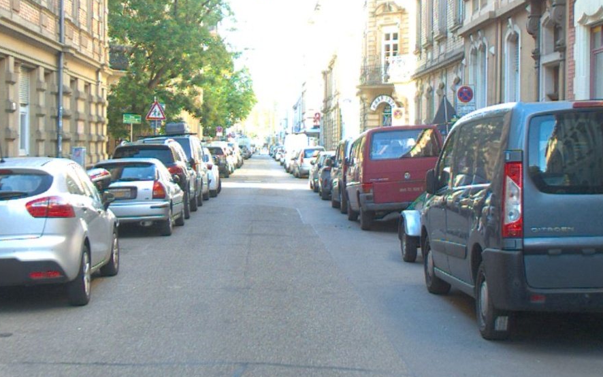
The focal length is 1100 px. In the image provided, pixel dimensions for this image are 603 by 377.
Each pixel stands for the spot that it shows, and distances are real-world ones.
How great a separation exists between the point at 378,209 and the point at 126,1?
33610 millimetres

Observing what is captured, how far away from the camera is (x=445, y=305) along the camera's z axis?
37.0ft

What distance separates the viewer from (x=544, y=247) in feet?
28.9

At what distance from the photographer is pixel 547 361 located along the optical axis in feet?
28.0

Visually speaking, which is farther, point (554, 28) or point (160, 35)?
point (160, 35)

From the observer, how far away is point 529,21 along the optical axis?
77.4 ft

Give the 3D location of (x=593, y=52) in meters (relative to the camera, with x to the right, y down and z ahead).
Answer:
(5.38, -2.40, 20.59)

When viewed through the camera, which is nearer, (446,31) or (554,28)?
(554,28)

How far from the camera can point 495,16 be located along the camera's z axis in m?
27.1

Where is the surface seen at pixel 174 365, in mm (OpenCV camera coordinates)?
(-906, 1204, 7855)

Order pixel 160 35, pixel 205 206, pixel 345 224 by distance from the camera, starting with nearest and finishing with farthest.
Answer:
pixel 345 224 → pixel 205 206 → pixel 160 35

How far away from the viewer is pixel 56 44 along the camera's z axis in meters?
30.8

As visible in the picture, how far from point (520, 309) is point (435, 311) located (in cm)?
179

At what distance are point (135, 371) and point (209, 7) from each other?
4707 cm

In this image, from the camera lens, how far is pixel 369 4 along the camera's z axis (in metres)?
58.9

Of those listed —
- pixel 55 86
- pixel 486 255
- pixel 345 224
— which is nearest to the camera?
pixel 486 255

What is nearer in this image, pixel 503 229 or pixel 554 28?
pixel 503 229

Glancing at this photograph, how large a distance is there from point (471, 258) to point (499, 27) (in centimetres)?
1813

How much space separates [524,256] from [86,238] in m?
4.44

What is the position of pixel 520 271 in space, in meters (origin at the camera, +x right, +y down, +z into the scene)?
(1.71, 0.62, 8.75)

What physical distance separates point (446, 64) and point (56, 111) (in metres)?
12.3

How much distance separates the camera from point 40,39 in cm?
2872

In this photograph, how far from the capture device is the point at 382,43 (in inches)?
2308
